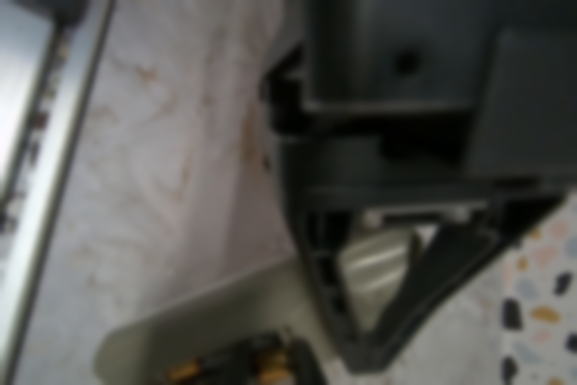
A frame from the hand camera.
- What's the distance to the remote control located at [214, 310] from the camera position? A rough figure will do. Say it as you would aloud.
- Nine centimetres
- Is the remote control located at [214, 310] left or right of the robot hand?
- Left
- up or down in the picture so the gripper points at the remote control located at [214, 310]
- Up
